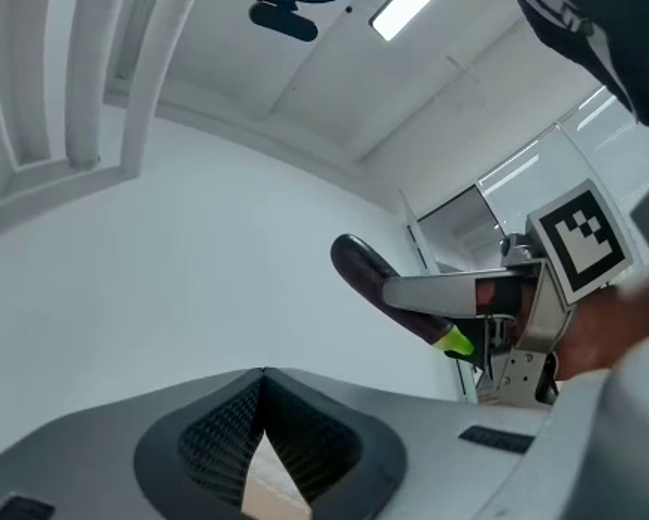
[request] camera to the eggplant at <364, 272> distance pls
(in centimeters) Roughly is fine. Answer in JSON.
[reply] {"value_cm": 21}
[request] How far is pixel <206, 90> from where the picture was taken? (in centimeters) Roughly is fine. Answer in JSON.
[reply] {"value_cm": 166}
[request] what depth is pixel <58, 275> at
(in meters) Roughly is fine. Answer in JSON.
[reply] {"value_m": 0.41}
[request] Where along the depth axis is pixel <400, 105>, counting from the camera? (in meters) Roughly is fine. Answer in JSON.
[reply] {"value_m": 2.66}
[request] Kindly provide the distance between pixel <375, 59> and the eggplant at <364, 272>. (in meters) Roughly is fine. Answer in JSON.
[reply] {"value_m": 2.87}
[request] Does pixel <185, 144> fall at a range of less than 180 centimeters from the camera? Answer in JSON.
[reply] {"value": true}
